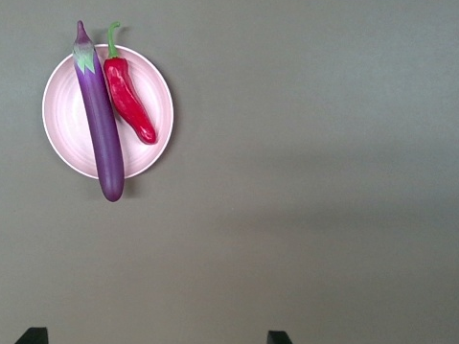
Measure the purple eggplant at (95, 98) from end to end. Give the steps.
Physical span ≈ 24.9 cm
Opposite edges: (79, 21), (117, 198)
Span in pixels = sqrt((117 - 79)^2 + (198 - 21)^2) = 181 px
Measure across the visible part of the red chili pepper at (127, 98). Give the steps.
Physical span ≈ 14.9 cm
Opposite edges: (108, 39), (142, 141)
Span in pixels = sqrt((142 - 108)^2 + (141 - 39)^2) = 108 px
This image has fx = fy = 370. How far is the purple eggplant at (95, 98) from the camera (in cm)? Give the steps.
Distance = focal length * physical span / span in pixels = 370 * 24.9 / 181 = 50.9 cm
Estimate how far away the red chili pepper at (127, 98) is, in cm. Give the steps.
Distance = focal length * physical span / span in pixels = 370 * 14.9 / 108 = 51.0 cm
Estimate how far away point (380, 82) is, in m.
0.555
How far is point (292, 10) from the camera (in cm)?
53.4
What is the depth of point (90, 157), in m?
0.586
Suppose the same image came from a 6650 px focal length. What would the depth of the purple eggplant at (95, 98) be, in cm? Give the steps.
Distance = focal length * physical span / span in pixels = 6650 * 24.9 / 181 = 914.8 cm
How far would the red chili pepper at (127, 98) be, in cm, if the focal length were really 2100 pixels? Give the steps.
Distance = focal length * physical span / span in pixels = 2100 * 14.9 / 108 = 289.7 cm
